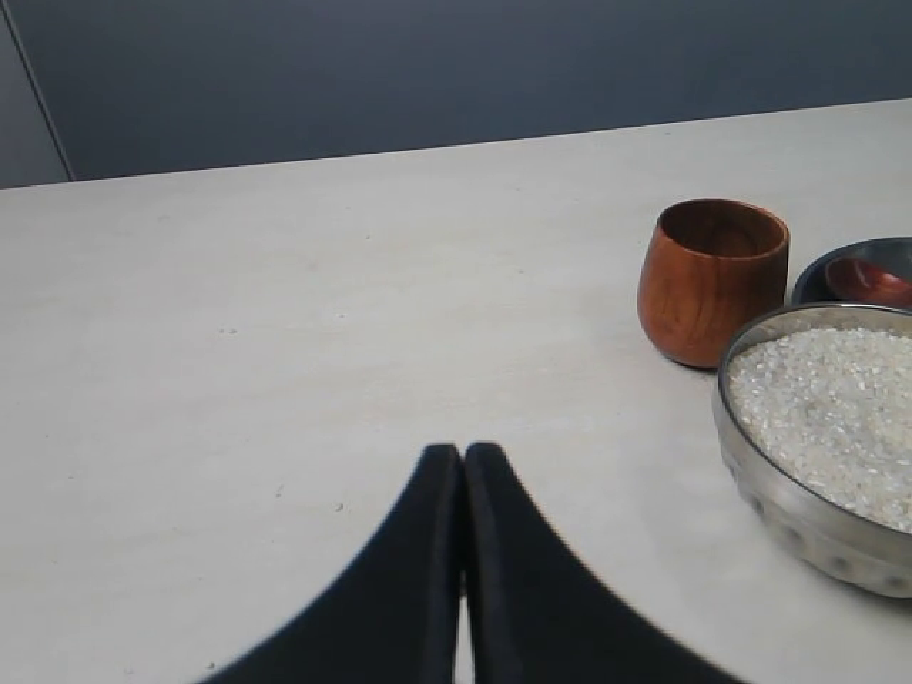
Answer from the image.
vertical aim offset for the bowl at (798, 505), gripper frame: down 0.080 metres
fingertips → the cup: 0.270 metres
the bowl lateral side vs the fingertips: right
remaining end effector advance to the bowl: 0.109 metres
